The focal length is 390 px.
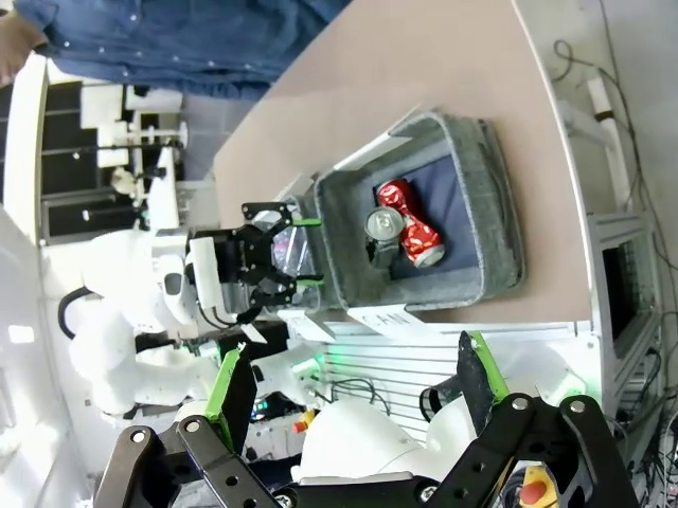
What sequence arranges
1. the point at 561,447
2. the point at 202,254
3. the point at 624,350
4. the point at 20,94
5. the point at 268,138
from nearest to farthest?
the point at 561,447
the point at 202,254
the point at 624,350
the point at 268,138
the point at 20,94

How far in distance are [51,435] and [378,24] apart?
4.36 metres

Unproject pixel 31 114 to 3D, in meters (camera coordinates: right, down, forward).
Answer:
(-4.037, -2.019, 3.742)

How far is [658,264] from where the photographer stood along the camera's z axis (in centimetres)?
78.7

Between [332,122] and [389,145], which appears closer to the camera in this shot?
[389,145]

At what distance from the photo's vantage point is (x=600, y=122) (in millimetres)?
909

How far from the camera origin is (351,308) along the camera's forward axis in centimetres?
58.3

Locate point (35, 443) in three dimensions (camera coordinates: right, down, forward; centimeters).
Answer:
(-272.4, 163.9, 249.3)

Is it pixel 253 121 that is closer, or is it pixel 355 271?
pixel 355 271

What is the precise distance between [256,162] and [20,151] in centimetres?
470.8

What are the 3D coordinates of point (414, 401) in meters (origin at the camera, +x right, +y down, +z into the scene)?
(0.175, 0.291, 0.779)

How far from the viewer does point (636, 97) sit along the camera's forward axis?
31.43 inches

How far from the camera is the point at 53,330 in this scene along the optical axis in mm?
3775

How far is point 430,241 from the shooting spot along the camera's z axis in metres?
0.52

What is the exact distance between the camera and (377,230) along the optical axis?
53.8cm

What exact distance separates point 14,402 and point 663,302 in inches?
163.91

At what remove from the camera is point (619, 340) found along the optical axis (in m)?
0.62

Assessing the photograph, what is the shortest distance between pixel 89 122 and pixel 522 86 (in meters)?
5.30

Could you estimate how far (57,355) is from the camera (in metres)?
3.75

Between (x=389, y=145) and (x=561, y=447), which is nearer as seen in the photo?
(x=561, y=447)

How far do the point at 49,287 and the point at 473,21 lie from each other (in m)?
5.05

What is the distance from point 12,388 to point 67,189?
273.8cm

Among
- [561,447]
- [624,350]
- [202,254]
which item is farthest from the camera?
[624,350]
